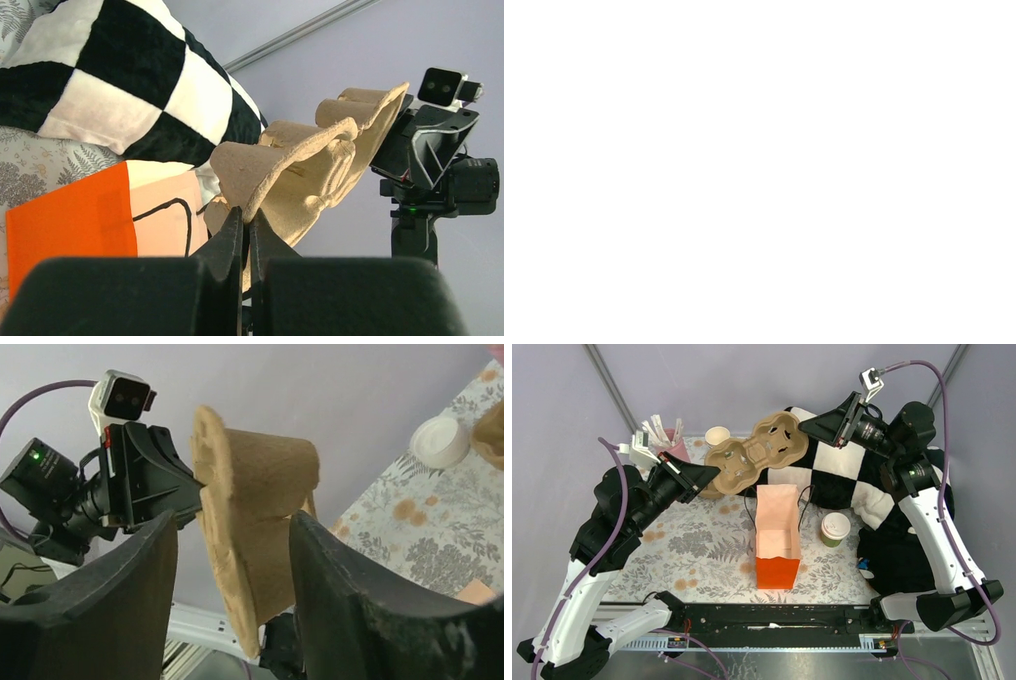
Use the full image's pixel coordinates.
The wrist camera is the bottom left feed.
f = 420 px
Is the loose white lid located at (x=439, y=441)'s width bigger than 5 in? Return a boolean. False
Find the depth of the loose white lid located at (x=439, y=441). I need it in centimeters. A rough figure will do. 74
